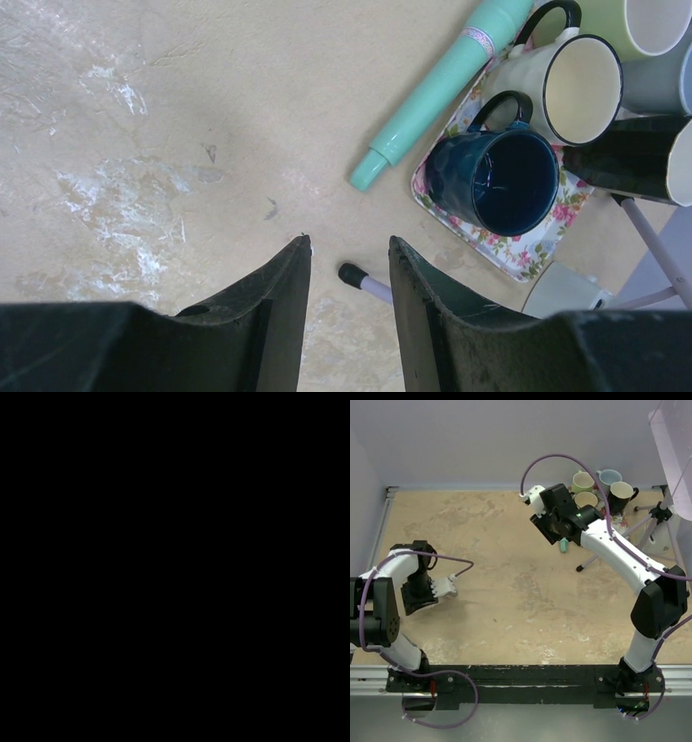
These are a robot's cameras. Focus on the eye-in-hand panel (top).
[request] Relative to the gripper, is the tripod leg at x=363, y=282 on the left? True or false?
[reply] False.
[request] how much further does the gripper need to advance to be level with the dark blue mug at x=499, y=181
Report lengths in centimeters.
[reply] Approx. 17.6 cm.
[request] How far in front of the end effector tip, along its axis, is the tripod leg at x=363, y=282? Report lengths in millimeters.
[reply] Approx. 88 mm.
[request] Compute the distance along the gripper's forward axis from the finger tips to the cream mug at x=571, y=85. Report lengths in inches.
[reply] Approx. 9.1 in.
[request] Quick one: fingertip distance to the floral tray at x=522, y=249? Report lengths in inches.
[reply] Approx. 13.5 in.
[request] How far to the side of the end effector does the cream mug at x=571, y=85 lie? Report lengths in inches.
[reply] Right by 8.5 in.
